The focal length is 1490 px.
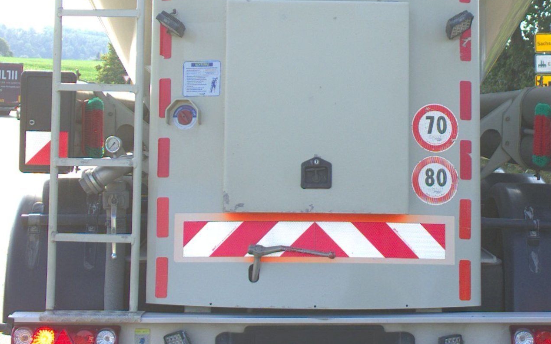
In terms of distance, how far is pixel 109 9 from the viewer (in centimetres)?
701

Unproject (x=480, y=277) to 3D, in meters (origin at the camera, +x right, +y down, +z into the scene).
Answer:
(0.82, 0.42, 5.93)

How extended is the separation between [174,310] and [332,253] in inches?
26.6

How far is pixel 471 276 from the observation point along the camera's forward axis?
5918 mm

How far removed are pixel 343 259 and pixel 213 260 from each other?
1.67ft

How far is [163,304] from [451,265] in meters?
1.16

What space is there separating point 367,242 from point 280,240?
34 centimetres

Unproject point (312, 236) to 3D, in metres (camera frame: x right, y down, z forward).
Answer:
(0.15, 0.25, 5.87)

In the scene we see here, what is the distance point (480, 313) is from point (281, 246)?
0.86 meters

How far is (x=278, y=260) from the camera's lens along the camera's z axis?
230 inches

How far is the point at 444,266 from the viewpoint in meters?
5.90

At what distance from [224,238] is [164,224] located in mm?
275

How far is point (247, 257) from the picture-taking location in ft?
19.3

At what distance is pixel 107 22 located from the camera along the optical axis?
7.43m

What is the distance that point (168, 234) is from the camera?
5.94 metres

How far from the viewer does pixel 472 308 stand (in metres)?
5.90

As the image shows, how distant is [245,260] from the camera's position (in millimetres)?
5842

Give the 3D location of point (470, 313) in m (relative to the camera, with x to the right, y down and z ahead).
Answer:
(0.78, 0.56, 5.91)
